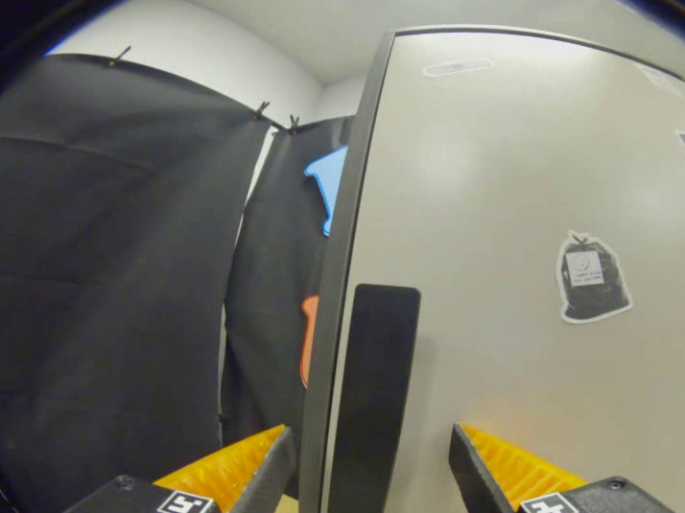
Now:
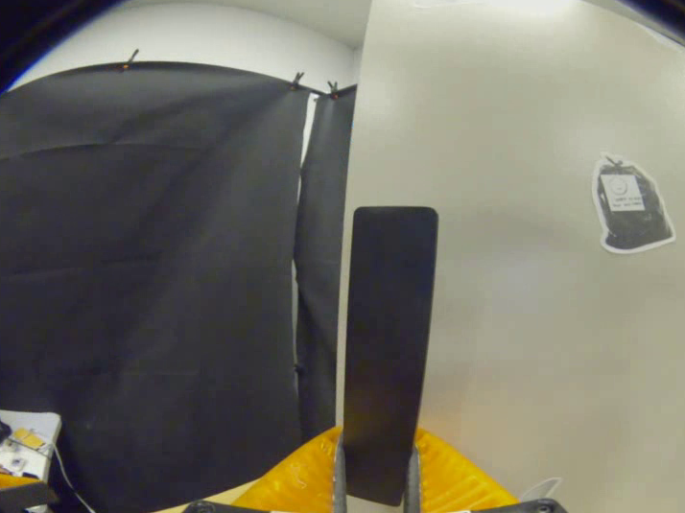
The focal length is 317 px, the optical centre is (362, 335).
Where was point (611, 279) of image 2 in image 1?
[578, 333]
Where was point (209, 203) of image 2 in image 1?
[150, 230]
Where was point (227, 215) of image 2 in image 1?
[166, 245]
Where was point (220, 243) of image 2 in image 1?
[154, 274]
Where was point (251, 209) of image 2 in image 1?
[190, 242]
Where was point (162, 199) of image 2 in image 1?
[107, 219]
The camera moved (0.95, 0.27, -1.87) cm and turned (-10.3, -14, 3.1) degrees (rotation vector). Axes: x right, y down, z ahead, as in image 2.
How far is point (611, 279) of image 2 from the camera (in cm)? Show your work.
Same point in image 1: (578, 333)
Lens distortion: too large to triangulate
Depth: about 10.8 cm
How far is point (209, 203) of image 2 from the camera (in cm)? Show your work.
Same point in image 1: (150, 230)
Lens distortion: too large to triangulate
Depth: about 62.2 cm
